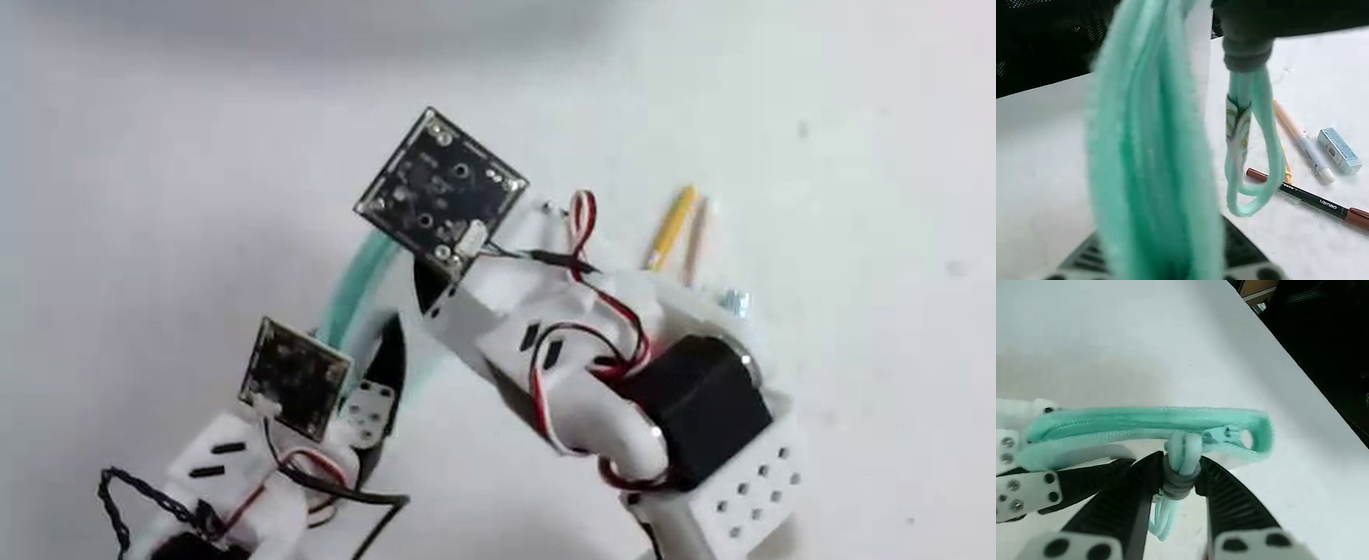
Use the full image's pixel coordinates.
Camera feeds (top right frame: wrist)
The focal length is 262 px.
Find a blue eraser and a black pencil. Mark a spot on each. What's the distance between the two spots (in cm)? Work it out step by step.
Blue eraser: pixel (1340, 150), depth ≈ 29.3 cm
Black pencil: pixel (1311, 198), depth ≈ 25.8 cm
Difference across the image ≈ 6.6 cm
Depth difference = 29.3 − 25.8 = 3.5 cm
Distance = √(difference across the image² + depth difference²) = √(6.6² + 3.5²) = 7.5 cm
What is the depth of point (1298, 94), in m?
0.386
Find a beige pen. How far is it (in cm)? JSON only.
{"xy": [1299, 140], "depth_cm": 31.9}
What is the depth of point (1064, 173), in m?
0.304
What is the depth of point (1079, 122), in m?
0.365
